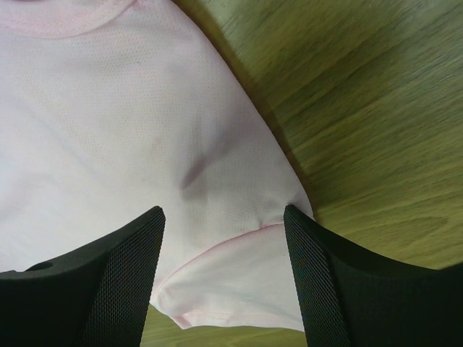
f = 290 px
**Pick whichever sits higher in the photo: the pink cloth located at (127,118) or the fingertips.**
In the photo, the pink cloth located at (127,118) appears higher than the fingertips.

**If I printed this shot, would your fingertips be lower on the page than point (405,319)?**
No.

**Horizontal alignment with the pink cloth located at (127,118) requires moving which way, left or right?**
To bring the tool in line with the pink cloth, nudge it left.

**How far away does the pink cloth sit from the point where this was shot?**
From the lens, the pink cloth is about 5.7 inches away.

